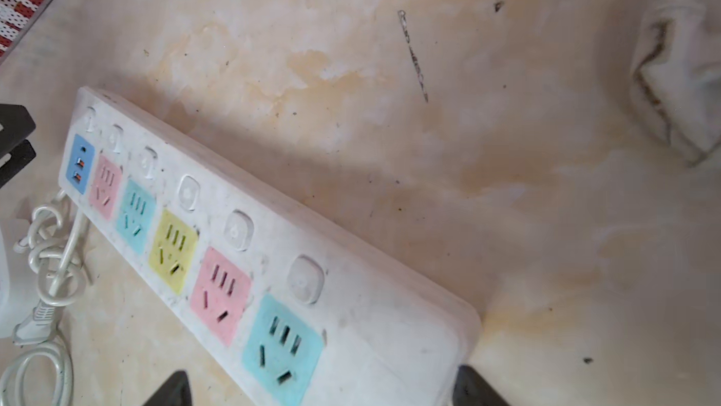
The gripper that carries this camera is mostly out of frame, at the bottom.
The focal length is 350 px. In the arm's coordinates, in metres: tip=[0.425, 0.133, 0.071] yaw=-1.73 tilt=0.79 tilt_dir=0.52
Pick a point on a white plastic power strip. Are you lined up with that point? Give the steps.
White plastic power strip: at (340, 338)
Going straight down, the gripper lands at: (373, 357)
Error right in the picture ≈ -0.013 m
Error up in the picture ≈ 0.004 m
Picture right, in the arm's axes = (cos(yaw), sin(yaw)) = (cos(-1.73), sin(-1.73)) = (-0.159, -0.987)
Picture up, in the arm's axes = (-sin(yaw), cos(yaw)) = (0.987, -0.159)
Move = error right * picture right + error up * picture up = -0.013 * (-0.159, -0.987) + 0.004 * (0.987, -0.159) = (0.006, 0.012) m
Target = tip + move = (0.425, 0.133) + (0.006, 0.012) = (0.431, 0.145) m
Length of the move = sqrt(0.006^2 + 0.012^2) = 0.013 m
Lined up (within 0.02 m)? 0.013 < 0.02, so yes
